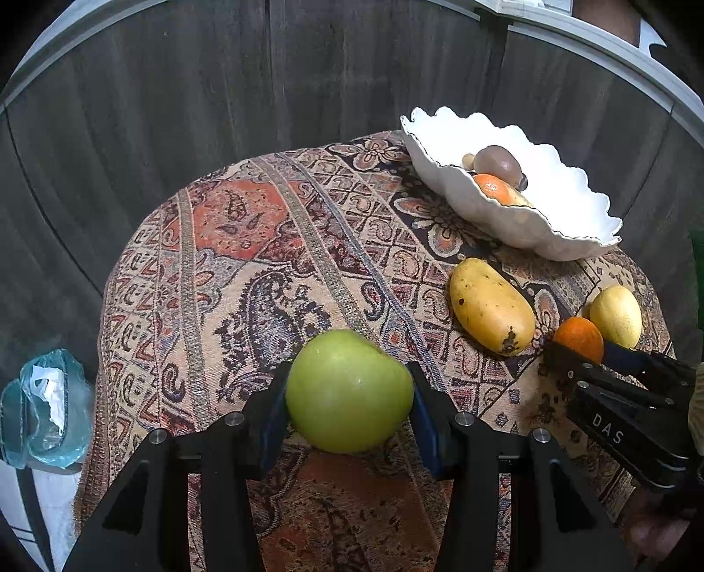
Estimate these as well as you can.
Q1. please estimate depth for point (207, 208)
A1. 0.235 m

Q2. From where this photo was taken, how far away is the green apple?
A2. 0.081 m

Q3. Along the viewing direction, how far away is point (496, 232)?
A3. 0.201 m

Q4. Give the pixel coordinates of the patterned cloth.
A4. (263, 246)

